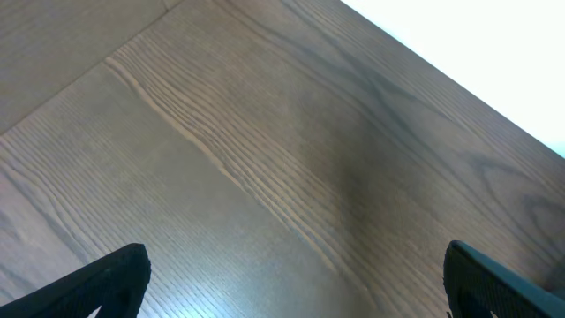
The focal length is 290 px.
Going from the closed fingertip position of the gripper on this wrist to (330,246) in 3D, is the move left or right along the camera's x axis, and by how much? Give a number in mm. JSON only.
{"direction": "right", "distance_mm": 60}

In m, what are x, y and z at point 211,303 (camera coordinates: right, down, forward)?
(-0.087, 0.171, 0.338)

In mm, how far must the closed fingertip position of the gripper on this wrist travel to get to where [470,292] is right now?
55

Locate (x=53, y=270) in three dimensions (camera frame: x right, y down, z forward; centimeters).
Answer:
(-27.5, 13.2, 33.7)

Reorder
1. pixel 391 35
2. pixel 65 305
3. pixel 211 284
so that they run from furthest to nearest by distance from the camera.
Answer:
pixel 391 35, pixel 211 284, pixel 65 305

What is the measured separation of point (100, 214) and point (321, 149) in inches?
11.89

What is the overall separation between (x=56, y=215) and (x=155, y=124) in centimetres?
16.5

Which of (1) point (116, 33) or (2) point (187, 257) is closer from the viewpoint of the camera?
(2) point (187, 257)

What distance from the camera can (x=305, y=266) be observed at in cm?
35.8

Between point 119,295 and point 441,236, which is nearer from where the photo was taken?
point 119,295

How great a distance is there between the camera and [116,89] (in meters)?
0.415

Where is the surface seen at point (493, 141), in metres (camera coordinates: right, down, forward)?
(0.316, -0.027, 0.430)

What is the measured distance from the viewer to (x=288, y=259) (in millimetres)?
359

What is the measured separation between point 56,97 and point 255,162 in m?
0.302

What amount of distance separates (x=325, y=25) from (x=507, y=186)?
372 millimetres

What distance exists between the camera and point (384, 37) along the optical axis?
47.7cm

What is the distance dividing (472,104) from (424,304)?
1.012 feet

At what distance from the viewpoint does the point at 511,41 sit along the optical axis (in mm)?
366

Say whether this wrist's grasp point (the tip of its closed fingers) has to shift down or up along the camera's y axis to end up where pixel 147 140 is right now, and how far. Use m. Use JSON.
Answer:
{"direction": "up", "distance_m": 0.059}

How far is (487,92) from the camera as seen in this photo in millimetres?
437

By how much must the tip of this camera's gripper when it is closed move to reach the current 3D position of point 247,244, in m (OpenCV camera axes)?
(-0.045, 0.073, 0.266)

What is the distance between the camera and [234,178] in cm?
38.6

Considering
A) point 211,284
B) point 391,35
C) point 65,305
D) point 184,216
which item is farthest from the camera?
point 391,35

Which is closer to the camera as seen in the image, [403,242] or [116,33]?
[403,242]

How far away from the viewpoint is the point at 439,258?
37.1 cm

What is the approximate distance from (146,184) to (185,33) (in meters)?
0.247

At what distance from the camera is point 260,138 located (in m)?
0.407
